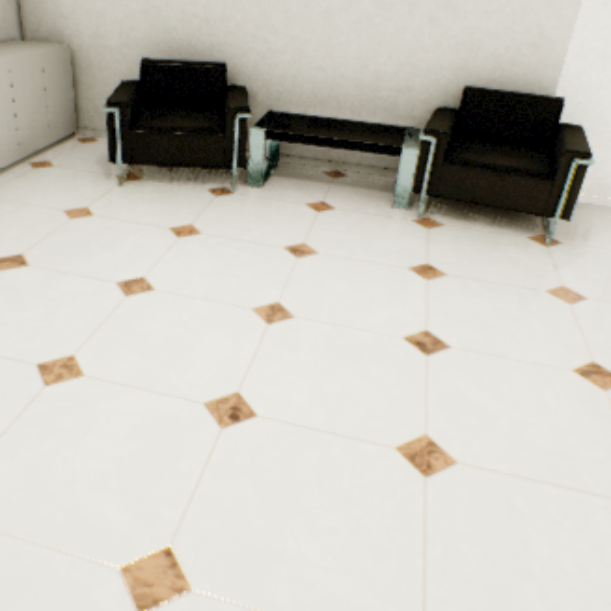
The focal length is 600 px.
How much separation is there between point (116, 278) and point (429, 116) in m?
2.86

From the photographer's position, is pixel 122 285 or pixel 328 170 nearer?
pixel 122 285

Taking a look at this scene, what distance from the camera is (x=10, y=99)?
414 centimetres

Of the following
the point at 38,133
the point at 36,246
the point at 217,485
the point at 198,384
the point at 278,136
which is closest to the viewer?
the point at 217,485

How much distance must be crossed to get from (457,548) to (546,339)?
1432 mm

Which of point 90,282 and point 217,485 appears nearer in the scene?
point 217,485

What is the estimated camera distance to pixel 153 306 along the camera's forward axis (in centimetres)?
293

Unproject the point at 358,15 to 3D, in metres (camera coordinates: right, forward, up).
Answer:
(0.38, 4.41, 2.19)

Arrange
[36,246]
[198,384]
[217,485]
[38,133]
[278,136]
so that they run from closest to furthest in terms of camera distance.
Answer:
[217,485]
[198,384]
[36,246]
[278,136]
[38,133]

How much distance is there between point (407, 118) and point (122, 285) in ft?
9.18

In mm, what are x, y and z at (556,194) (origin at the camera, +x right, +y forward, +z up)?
(1562, 3937, 722)

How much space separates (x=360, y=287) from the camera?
332 cm

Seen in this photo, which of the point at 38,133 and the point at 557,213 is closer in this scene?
the point at 557,213

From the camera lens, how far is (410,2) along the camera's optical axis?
170 inches

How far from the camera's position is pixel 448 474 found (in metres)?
2.23

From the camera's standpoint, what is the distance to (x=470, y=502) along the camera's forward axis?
84.2 inches

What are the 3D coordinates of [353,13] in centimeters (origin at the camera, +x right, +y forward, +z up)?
(34, 441, 221)

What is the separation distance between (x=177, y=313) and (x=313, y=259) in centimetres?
99

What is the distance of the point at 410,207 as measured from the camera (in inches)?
174

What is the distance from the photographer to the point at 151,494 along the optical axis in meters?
1.98

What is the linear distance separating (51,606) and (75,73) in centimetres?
464

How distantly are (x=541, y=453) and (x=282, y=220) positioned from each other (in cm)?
222

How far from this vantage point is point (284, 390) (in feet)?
8.23
